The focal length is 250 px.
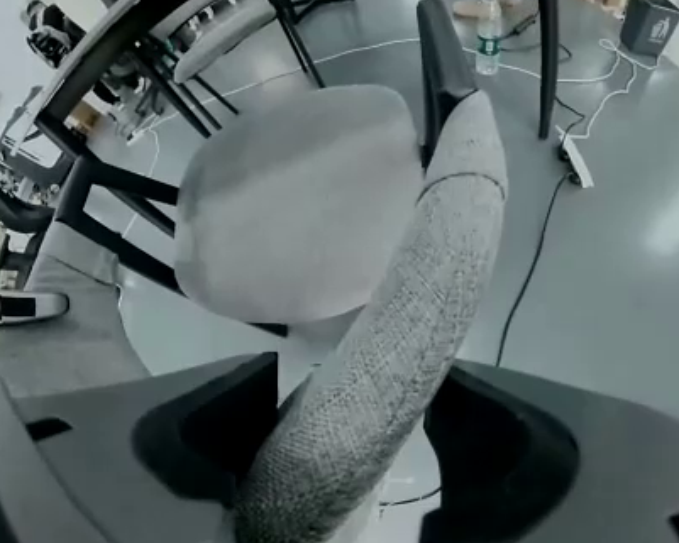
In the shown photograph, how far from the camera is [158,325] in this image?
39.32 inches

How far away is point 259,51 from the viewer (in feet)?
4.256

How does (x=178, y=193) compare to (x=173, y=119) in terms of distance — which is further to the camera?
(x=173, y=119)

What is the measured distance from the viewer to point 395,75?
88.1 centimetres

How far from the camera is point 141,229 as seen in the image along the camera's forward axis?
3.982 feet

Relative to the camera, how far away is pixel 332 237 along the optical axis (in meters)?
0.307

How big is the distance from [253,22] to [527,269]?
3.691 ft

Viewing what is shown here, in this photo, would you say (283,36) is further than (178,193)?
Yes

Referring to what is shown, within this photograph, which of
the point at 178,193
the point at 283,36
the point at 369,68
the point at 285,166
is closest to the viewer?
the point at 285,166

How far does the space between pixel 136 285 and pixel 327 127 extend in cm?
130.2

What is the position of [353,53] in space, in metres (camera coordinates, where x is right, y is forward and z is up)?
(0.060, 1.000, 1.088)

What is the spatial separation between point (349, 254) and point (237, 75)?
67.14 inches

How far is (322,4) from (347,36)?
695 millimetres

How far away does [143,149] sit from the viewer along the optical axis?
1473mm

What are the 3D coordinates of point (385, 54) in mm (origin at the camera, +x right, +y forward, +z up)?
(211, 928, 1008)

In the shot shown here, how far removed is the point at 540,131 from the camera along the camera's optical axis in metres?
0.600

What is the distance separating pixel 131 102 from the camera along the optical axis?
6.249 feet

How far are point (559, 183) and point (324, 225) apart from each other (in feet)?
2.451

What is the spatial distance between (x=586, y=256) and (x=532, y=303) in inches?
8.55

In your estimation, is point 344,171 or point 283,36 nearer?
point 344,171

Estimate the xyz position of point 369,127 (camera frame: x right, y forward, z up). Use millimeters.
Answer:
(42, 316, 198)

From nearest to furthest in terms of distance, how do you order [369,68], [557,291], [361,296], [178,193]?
1. [361,296]
2. [178,193]
3. [557,291]
4. [369,68]

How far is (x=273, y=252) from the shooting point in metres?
0.330
